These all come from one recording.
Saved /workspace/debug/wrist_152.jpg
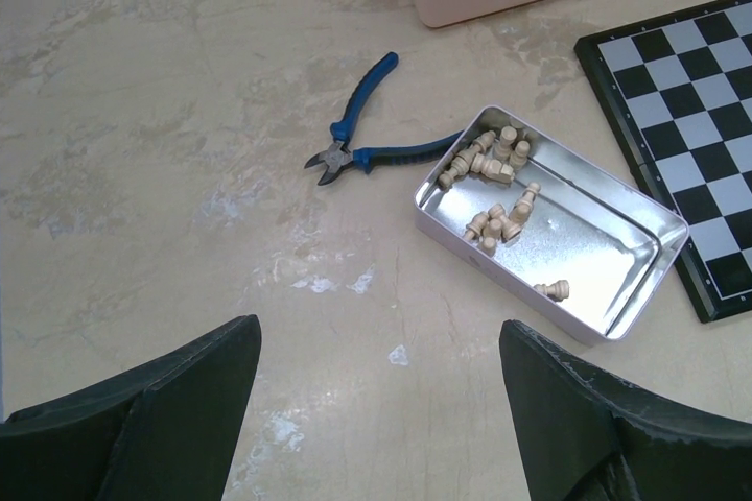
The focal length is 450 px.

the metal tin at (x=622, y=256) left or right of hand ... Right.
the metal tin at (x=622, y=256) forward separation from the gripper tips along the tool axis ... 18 cm.
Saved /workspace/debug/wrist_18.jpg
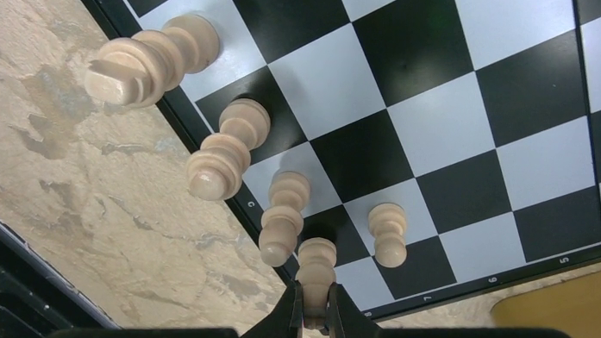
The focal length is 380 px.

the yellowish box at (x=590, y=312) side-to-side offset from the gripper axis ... 13 cm right.
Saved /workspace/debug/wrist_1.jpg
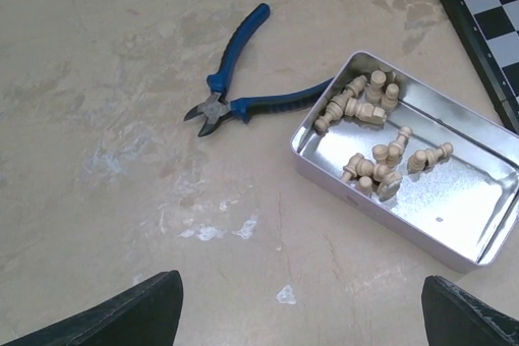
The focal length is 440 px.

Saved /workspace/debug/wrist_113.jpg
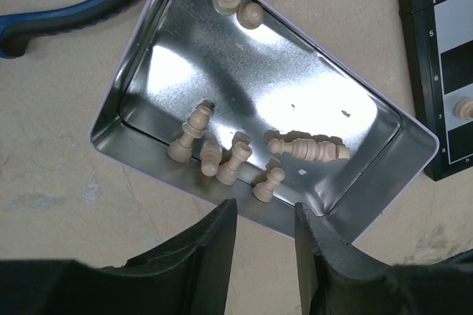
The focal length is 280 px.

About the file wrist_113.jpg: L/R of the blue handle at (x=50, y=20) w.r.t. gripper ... Left.
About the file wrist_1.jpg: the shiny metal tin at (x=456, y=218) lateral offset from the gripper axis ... 13 cm right.
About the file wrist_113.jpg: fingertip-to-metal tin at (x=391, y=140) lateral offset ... 10 cm right.
